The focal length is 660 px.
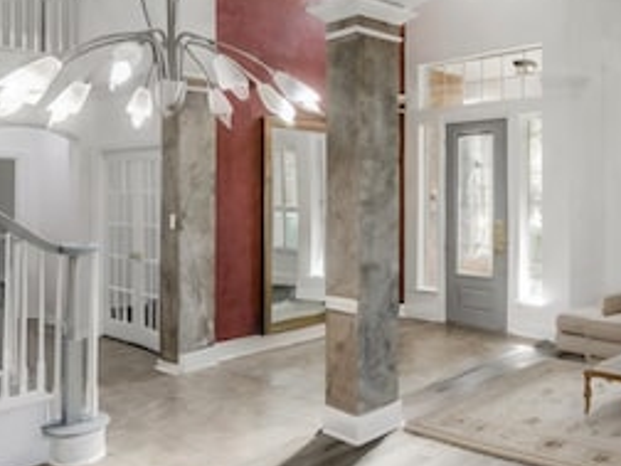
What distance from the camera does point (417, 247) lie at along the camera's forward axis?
7.62m

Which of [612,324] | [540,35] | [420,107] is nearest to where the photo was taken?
[612,324]

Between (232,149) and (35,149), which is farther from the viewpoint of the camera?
(35,149)

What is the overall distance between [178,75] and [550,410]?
120 inches

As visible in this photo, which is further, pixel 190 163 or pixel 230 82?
pixel 190 163

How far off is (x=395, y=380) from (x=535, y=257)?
2898 millimetres

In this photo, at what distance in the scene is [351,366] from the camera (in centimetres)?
404

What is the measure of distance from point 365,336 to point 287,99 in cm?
163

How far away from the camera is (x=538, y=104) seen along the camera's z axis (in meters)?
6.24

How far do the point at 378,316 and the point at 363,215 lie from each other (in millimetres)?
623

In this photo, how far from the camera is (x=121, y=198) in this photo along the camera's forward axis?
6.96 m

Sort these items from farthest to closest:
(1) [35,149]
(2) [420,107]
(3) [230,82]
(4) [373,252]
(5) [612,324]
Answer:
(1) [35,149], (2) [420,107], (5) [612,324], (4) [373,252], (3) [230,82]

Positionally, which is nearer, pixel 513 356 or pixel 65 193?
pixel 513 356

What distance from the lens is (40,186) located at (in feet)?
33.4

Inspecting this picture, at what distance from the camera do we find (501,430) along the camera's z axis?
392 centimetres

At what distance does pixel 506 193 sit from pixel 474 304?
124 cm

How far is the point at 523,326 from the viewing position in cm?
639

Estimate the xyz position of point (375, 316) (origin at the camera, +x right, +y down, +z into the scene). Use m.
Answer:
(0.42, 0.50, 4.02)

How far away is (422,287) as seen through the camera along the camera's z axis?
24.8 feet

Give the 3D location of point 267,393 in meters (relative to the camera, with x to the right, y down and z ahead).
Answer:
(-0.25, 1.15, 5.12)

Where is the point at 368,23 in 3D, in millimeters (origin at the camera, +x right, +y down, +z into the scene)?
(365, -1247, 3901)

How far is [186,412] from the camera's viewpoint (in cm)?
481

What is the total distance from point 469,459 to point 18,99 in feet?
8.95
